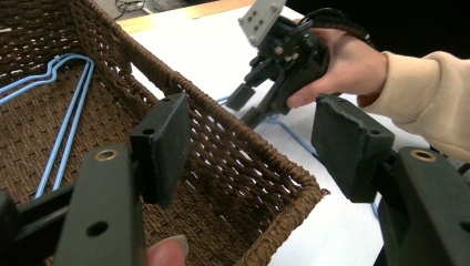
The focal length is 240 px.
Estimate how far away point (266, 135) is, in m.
0.33
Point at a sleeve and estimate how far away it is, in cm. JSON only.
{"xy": [423, 100], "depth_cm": 27.1}
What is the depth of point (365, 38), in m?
0.26
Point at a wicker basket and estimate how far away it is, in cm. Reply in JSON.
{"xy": [237, 213], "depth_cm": 21.7}
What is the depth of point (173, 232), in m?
0.22
